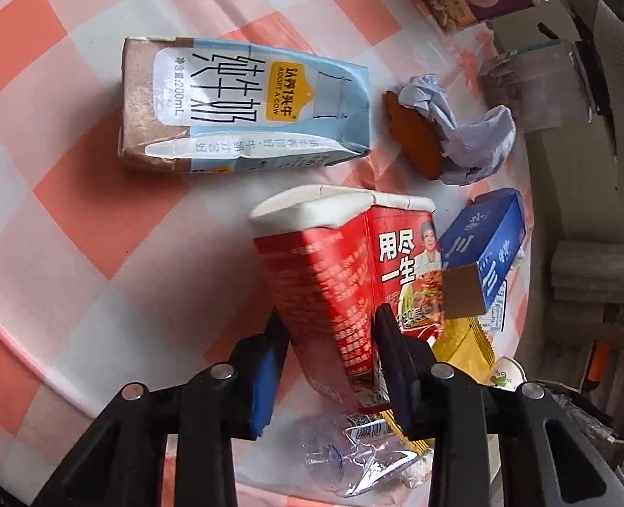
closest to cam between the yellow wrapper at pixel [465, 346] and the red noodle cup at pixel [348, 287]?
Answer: red noodle cup
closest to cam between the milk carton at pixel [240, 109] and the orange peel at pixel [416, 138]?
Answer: milk carton
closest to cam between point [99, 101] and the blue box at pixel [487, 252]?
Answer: point [99, 101]
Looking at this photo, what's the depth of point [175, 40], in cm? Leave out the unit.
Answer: 9.2
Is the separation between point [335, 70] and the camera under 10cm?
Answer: no
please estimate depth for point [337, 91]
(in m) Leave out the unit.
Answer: 0.135
